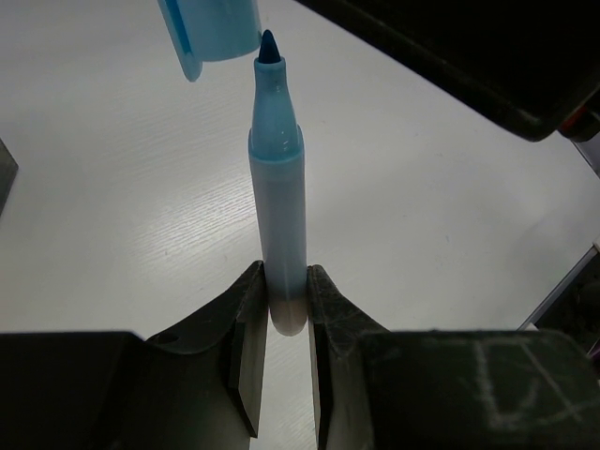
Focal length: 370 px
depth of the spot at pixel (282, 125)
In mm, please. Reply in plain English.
From where the picture was taken, the spot at pixel (282, 125) is about 87 millimeters away.
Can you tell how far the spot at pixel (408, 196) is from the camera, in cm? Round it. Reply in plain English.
In this image, the depth of the spot at pixel (408, 196) is roughly 47 centimeters.
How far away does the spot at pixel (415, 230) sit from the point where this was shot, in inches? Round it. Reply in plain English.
Along the camera's viewing axis, the spot at pixel (415, 230) is 18 inches out.
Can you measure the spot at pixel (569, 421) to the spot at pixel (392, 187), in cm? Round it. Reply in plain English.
The direct distance between the spot at pixel (569, 421) and the spot at pixel (392, 187) works out to 45 centimeters.
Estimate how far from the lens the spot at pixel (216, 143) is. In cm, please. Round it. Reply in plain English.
The camera sees the spot at pixel (216, 143) at a depth of 40 centimeters.
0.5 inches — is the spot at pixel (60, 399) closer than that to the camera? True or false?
False.
